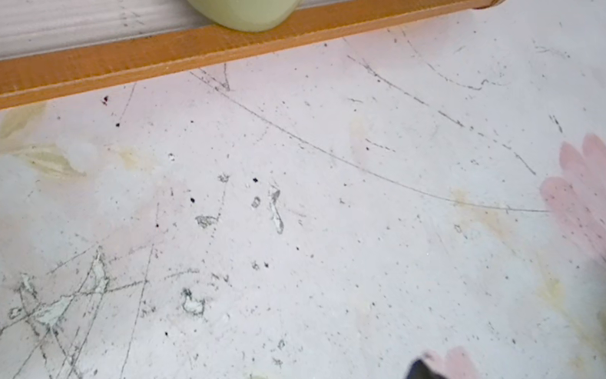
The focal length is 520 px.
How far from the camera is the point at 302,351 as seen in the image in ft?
0.878

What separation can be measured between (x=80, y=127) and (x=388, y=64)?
0.709 ft

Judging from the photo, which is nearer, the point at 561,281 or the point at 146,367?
the point at 146,367

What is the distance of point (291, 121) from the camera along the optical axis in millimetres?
306

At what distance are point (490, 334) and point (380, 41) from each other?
0.177m

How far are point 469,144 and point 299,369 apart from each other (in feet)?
0.641

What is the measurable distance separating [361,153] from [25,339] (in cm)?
21.0

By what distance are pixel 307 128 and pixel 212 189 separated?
0.075 meters

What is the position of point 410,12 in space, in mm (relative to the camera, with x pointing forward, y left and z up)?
(353, -65, 108)

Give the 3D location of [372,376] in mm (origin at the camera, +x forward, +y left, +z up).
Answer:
(286, -29, -83)

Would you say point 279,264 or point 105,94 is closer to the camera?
point 105,94

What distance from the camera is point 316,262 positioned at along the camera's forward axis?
28.8 centimetres

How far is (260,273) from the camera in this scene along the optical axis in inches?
10.48

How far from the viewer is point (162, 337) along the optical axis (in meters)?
0.229

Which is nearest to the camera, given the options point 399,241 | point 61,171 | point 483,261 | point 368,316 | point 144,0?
point 61,171

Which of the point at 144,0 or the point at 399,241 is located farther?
the point at 399,241

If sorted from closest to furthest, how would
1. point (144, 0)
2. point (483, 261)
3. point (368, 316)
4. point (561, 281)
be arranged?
point (144, 0)
point (368, 316)
point (483, 261)
point (561, 281)

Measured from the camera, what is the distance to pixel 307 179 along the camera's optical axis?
0.984ft

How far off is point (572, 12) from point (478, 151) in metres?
0.213

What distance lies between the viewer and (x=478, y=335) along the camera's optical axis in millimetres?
335

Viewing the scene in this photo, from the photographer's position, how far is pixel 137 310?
0.738 ft

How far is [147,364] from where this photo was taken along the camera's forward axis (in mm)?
222

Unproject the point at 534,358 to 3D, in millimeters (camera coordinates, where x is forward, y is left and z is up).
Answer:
(354, -122, -85)
